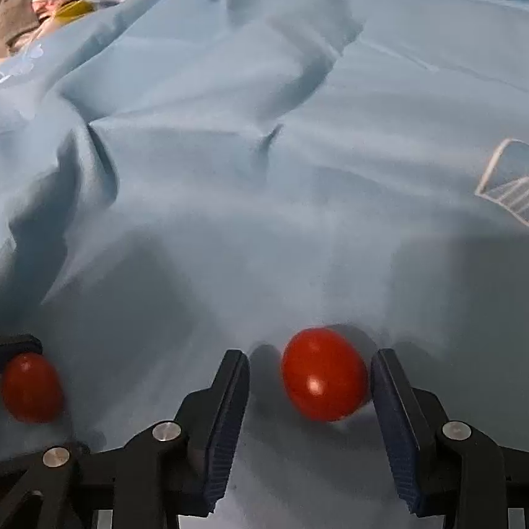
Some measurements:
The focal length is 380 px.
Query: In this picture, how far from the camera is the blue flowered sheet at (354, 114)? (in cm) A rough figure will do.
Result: Approx. 15 cm
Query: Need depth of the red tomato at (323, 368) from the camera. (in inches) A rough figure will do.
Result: Approx. 4 in
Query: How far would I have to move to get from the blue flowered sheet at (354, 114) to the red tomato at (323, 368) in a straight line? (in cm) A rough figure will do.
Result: Approx. 10 cm
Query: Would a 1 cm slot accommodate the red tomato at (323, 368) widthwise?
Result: No
